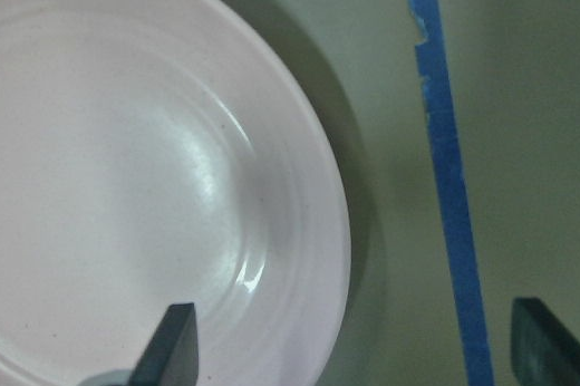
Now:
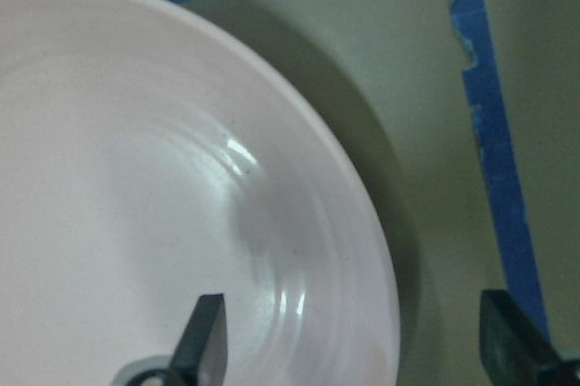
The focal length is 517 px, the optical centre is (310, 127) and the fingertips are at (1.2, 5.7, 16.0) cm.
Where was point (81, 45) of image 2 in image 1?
[78, 2]
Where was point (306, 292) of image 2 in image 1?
[268, 247]
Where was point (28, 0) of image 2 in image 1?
out of view
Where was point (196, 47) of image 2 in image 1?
[186, 10]
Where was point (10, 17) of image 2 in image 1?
out of view
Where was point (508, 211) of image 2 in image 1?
[448, 169]
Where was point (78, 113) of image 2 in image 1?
[69, 66]
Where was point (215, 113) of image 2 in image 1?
[197, 72]
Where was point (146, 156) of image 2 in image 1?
[131, 109]
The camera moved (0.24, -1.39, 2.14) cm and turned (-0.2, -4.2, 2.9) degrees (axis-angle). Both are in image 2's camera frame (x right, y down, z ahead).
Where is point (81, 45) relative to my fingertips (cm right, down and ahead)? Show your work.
In image 1: (78, 2)
Lens distortion: small
Without the rotation = (78, 2) rotated by (0.2, 4.2, -2.9) degrees = (116, 14)
Shift in x = 116 - 81 = 35 px
Pixels from centre = 116 - 310 = -194 px
Depth = (focal length * move right - pixels from centre * move ahead) / shift = (517 * 0.24 - (-194) * 2.14) / 35 = (124.08 - (-415.16)) / 35 = 539.24 / 35 = 15.4 cm
Right of the camera = (x - centre x) * depth / focal length = (81 - 310) * 15.4 / 517 = -6.8 cm
Down from the camera = (y - centre y) * depth / focal length = (45 - 127) * 15.4 / 517 = -2.4 cm
From the fingertips = (right, down, depth) - fingertips = (-6.8, -2.4, 15.4) - (1.2, 5.7, 16.0) = (-8.0, -8.1, -0.6) cm
If I closed now, would that point be between the fingertips? no
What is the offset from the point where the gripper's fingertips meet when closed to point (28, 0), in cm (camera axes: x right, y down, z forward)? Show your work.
In image 1: out of view, so can't triangulate
Depth by eye ~ 15.0 cm
Right of the camera = (x - centre x) * depth / focal length = (28 - 310) * 15.0 / 517 = -8.2 cm
Down from the camera = (y - centre y) * depth / focal length = (0 - 127) * 15.0 / 517 = -3.7 cm
From the fingertips = (right, down, depth) - fingertips = (-8.2, -3.7, 15.0) - (1.2, 5.7, 16.0) = (-9.4, -9.4, -1.0) cm
If I closed now, would that point be between the fingertips? no
